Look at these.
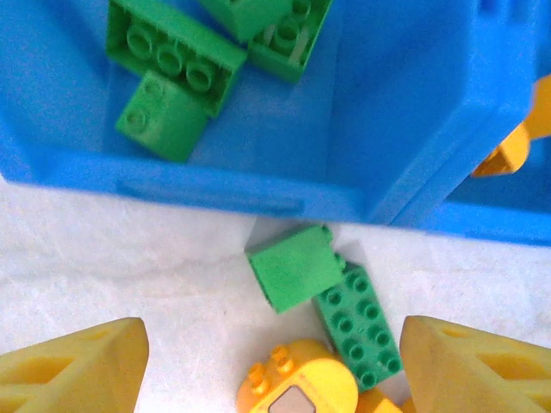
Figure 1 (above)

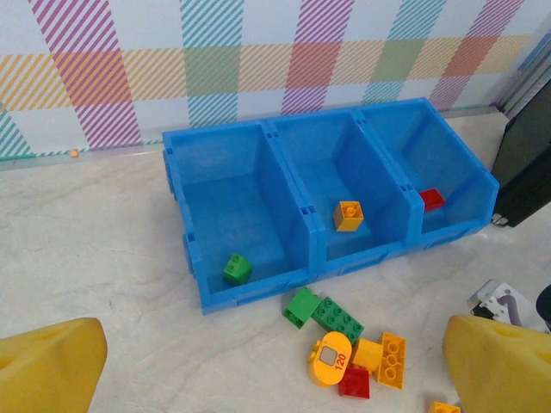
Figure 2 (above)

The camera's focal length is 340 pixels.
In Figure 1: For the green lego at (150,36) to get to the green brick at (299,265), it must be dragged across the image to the right.
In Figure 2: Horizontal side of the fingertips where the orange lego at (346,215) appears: right
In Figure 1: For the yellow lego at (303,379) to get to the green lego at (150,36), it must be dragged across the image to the left.
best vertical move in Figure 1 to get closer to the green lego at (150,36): up
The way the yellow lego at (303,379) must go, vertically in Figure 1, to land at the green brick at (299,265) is up.
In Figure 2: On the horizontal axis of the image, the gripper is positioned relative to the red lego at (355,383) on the left.
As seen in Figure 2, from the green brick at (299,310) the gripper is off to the left.
